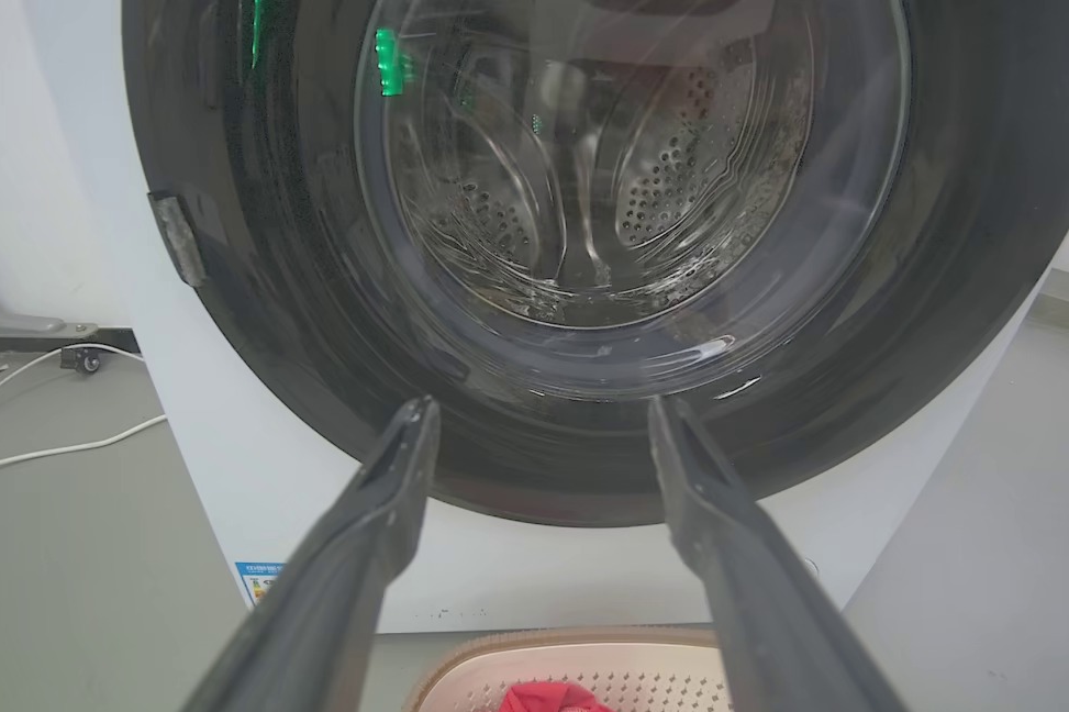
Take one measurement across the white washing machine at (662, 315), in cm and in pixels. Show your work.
True size ~ 54.6 cm
Edge pixels: (133, 315), (1022, 315)
Apparent size = 1022 - 133 = 889 px
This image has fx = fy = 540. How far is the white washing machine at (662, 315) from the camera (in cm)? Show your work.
Depth = focal length * true size / apparent size = 540 * 54.6 / 889 = 33.2 cm
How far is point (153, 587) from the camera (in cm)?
61.1
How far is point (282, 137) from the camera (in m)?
0.273
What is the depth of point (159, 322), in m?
0.333
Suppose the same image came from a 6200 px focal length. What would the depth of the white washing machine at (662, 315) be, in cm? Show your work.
Depth = focal length * true size / apparent size = 6200 * 54.6 / 889 = 380.8 cm
